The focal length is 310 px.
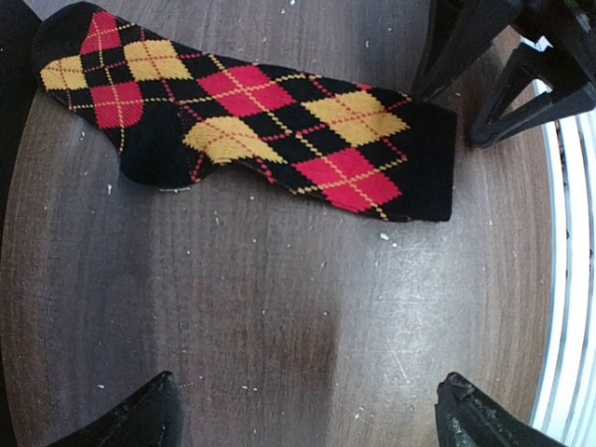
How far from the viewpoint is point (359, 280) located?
16.1 centimetres

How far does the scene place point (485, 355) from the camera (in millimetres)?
159

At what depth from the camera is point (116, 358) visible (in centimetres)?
15.2

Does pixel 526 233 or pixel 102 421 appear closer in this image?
pixel 102 421

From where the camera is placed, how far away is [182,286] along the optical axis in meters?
0.157

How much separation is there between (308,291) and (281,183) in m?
0.056

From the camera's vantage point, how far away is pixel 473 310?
0.530 feet

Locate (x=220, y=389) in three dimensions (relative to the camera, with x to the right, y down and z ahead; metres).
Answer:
(-0.047, 0.086, 0.153)

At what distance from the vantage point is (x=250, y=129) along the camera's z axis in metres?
0.159

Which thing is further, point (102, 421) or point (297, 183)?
point (297, 183)

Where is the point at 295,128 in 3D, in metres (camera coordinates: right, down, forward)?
(-0.006, -0.056, 0.162)

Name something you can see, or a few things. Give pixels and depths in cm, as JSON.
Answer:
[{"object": "sock", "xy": [251, 121], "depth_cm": 16.1}]

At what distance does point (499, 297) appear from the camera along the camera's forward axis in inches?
6.40

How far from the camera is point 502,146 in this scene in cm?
17.1

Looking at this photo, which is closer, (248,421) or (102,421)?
(102,421)

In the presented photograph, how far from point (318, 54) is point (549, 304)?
22.3cm

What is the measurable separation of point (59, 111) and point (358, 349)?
252 mm

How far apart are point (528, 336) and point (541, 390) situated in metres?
0.048
